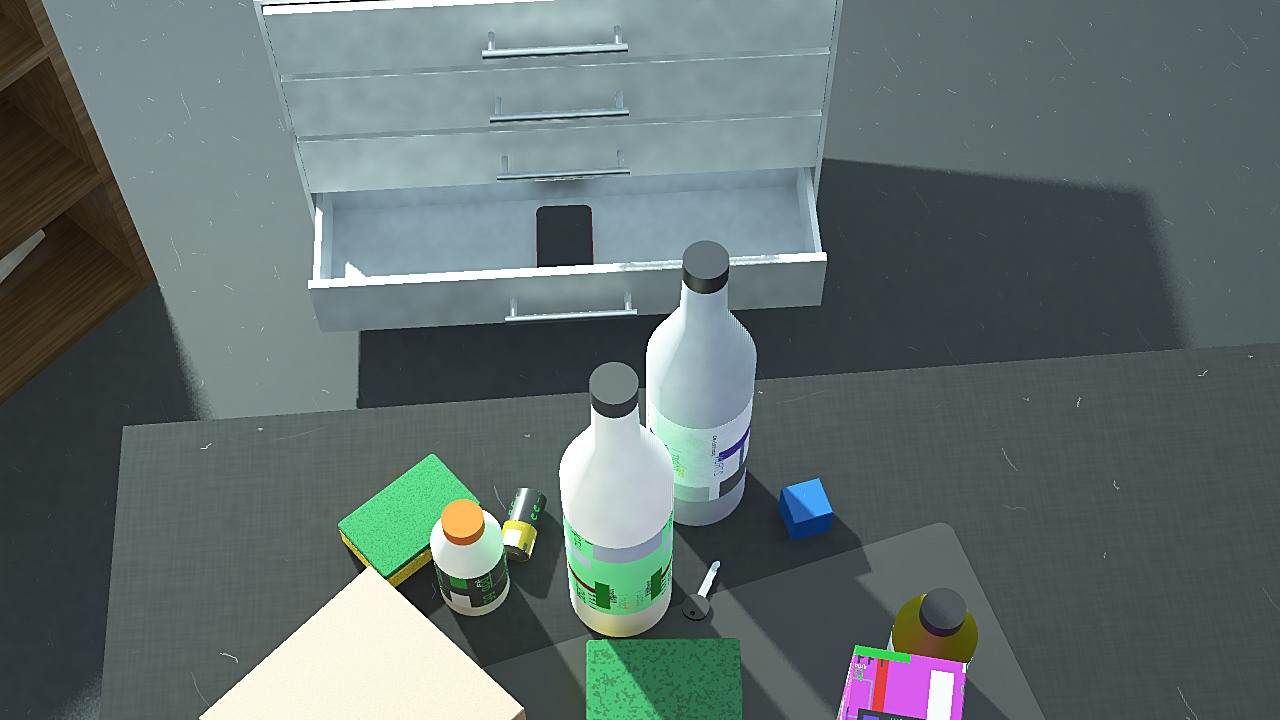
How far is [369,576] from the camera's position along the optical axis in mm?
1291

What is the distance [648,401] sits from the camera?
49.78 inches

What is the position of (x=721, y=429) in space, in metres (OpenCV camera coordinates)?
(0.057, 0.049, 1.248)

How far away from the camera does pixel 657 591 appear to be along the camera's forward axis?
1.28 m

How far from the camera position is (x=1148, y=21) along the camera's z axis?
8.711ft

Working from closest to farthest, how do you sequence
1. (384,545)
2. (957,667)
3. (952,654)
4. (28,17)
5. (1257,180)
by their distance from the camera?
(957,667), (952,654), (384,545), (28,17), (1257,180)

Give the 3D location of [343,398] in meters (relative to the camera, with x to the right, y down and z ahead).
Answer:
(-0.385, 0.050, 2.318)

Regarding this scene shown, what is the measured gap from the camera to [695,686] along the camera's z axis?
1262mm

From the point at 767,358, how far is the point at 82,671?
0.94 m

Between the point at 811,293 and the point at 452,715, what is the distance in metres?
1.10

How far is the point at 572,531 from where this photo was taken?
120.5cm

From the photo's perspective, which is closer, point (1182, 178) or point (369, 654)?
point (369, 654)

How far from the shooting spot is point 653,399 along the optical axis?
1245 mm

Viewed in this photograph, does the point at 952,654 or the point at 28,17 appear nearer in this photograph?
the point at 952,654

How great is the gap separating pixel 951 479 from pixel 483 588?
0.38m

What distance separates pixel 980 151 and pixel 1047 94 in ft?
0.49

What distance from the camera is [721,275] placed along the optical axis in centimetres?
112.8
